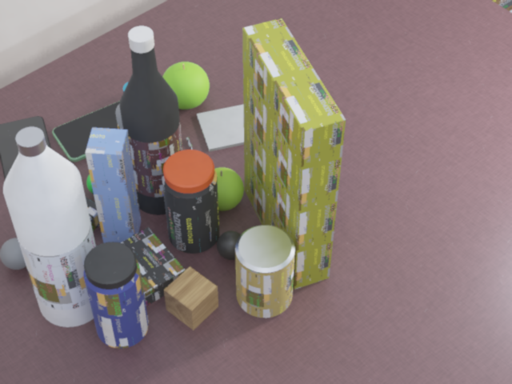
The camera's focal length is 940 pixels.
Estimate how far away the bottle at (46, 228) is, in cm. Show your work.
Real size ≈ 8.4 cm
Edge pixels: (18, 237), (88, 215)
Size in pixels = √((88 - 18)² + (237 - 215)²) = 73 px
Distance from the camera = focal length × real size / size in pixels = 940 × 8.4 / 73 = 108.2 cm
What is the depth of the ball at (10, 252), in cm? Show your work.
Real size ≈ 3.9 cm
Edge pixels: (6, 241), (16, 269)
Size in pixels = √((16 - 6)² + (269 - 241)²) = 30 px
Distance from the camera = focal length × real size / size in pixels = 940 × 3.9 / 30 = 122.2 cm
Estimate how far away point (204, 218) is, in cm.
123.8
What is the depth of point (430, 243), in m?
1.31
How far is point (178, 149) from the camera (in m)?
1.27
